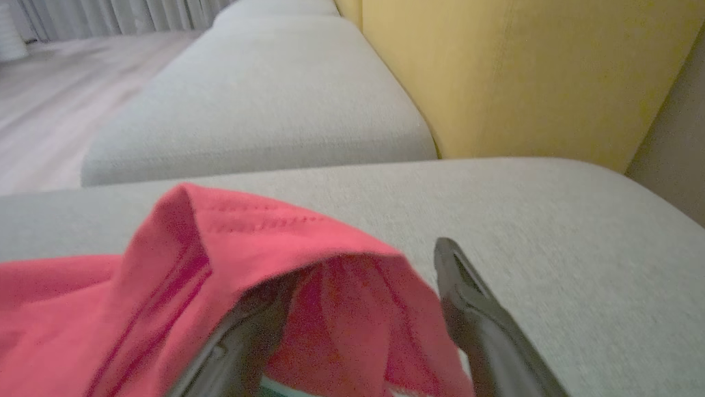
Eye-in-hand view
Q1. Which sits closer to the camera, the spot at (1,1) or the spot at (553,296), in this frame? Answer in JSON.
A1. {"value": "spot at (553,296)"}

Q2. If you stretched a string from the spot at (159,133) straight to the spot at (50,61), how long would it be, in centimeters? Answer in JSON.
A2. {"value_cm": 292.9}

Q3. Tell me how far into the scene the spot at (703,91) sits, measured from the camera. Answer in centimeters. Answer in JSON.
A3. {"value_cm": 44.1}

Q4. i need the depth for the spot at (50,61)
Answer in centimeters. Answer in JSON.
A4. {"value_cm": 252.8}

